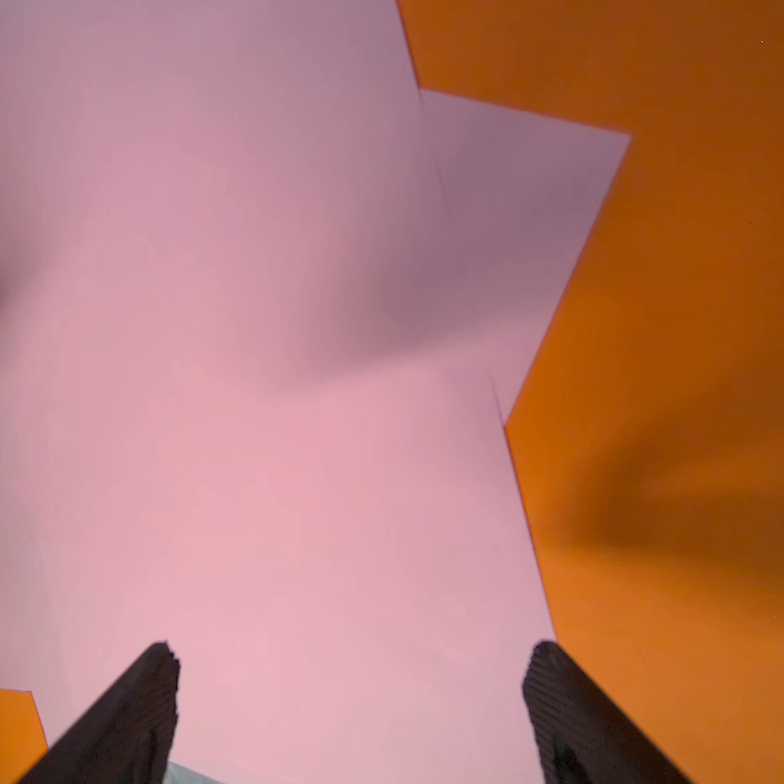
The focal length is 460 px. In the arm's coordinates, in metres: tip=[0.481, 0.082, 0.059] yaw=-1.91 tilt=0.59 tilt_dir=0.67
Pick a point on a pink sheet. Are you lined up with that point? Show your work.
Pink sheet: at (227, 325)
Where the gripper would land: (437, 563)
Offset right in the picture ≈ -0.078 m
Offset up in the picture ≈ 0.065 m
Picture right, in the arm's axes = (cos(yaw), sin(yaw)) = (cos(-1.91), sin(-1.91)) = (-0.333, -0.943)
Picture up, in the arm's axes = (-sin(yaw), cos(yaw)) = (0.943, -0.333)
Move = offset right × picture right + offset up × picture up = -0.078 × (-0.333, -0.943) + 0.065 × (0.943, -0.333) = (0.087, 0.052) m
Target = tip + move = (0.481, 0.082) + (0.087, 0.052) = (0.568, 0.134) m
Length of the move = √(0.087² + 0.052²) = 0.101 m
Lined up (within 0.02 m)? 0.101 ≥ 0.02, so no
